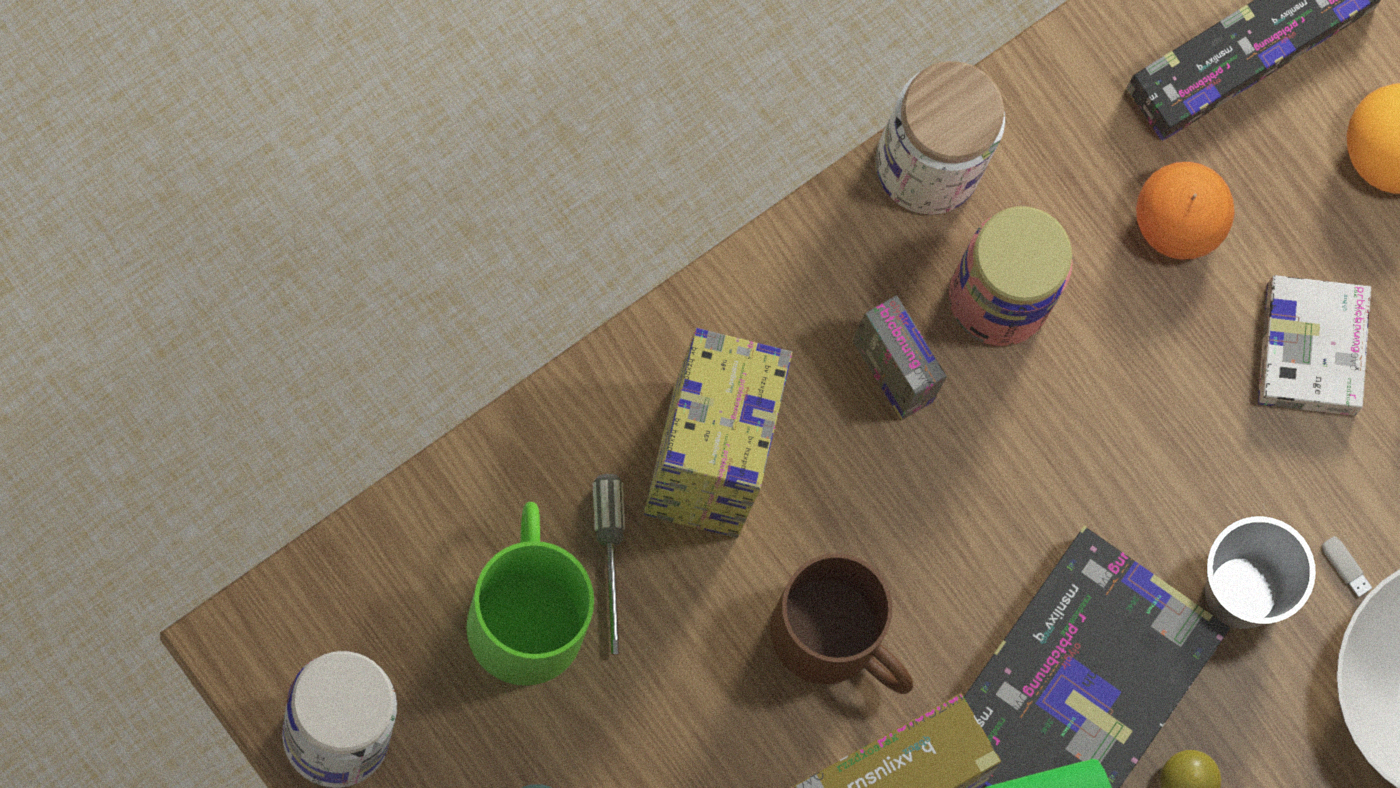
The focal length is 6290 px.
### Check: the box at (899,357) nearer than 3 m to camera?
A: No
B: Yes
A: No

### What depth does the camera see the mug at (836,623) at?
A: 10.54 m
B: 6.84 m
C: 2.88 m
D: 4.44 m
D: 4.44 m

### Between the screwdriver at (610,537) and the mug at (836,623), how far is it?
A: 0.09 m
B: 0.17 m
B: 0.17 m

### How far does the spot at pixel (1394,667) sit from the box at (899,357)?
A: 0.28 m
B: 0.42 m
B: 0.42 m

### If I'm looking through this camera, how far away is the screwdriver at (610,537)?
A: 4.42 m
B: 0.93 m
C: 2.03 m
A: 4.42 m

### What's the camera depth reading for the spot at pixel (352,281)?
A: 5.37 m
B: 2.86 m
A: 5.37 m

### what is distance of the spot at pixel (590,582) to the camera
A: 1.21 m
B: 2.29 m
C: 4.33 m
C: 4.33 m

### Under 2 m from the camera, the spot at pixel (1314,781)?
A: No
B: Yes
A: No

